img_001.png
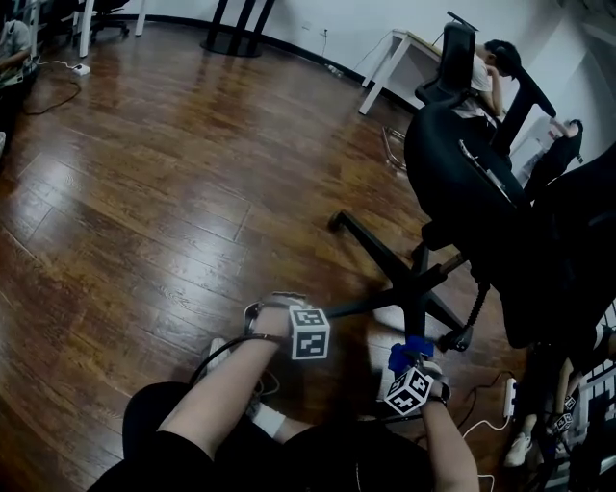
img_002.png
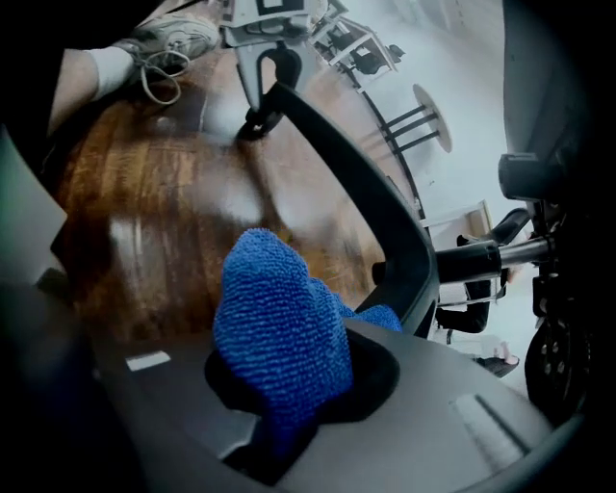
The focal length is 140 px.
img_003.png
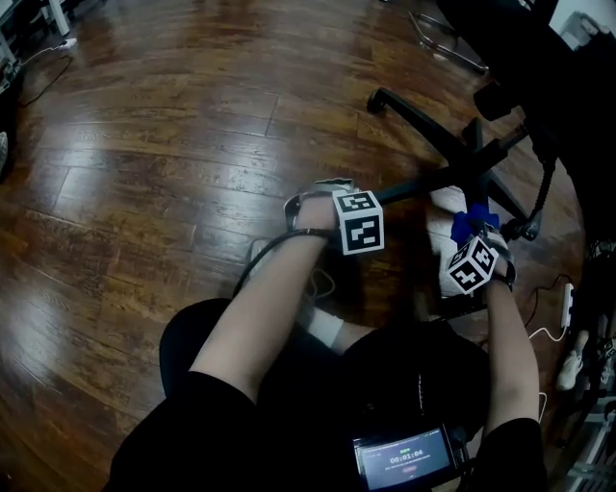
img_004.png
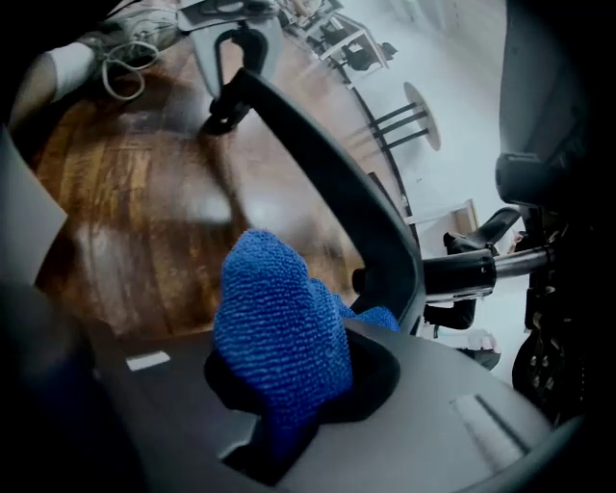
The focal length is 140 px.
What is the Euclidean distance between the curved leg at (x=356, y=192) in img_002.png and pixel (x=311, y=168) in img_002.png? About 17.4 cm.
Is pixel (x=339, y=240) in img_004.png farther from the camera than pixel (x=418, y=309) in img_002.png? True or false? True.
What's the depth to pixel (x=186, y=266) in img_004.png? About 12.4 cm.
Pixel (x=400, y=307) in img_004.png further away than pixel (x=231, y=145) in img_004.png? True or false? False.
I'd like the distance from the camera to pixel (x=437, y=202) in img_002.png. About 177.5 cm.
